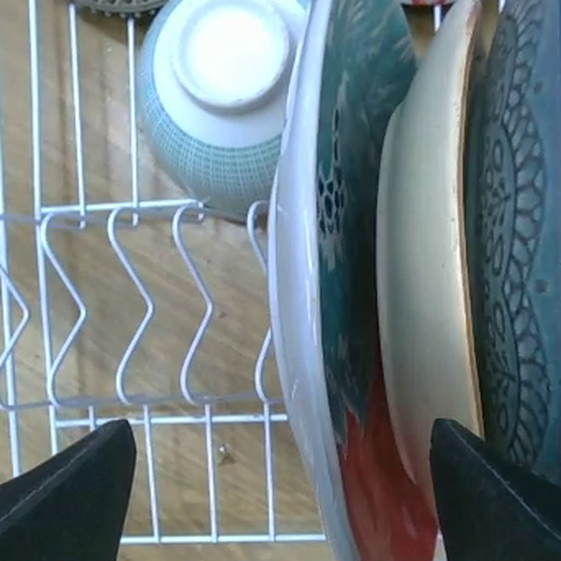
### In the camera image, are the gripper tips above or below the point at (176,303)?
below

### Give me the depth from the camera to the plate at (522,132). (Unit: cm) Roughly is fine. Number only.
13

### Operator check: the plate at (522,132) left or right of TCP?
right

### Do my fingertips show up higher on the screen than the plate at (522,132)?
no

